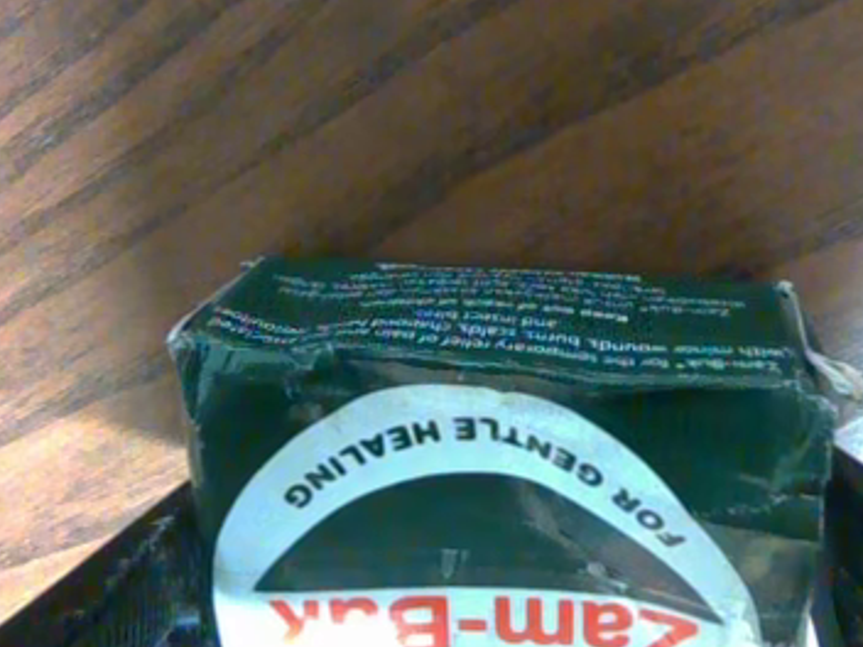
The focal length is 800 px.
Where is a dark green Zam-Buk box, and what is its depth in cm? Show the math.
Pixel: (508, 449)
Endpoints: (195, 470), (828, 467)
Span in pixels = sqrt((828 - 195)^2 + (470 - 467)^2) = 633 px
Physical span: about 6.0 cm
Depth = focal length * physical span / span in pixels = 800 * 6.0 / 633 = 7.6 cm
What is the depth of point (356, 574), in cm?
7.8
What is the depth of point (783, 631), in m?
0.076
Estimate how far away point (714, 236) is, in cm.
9.0
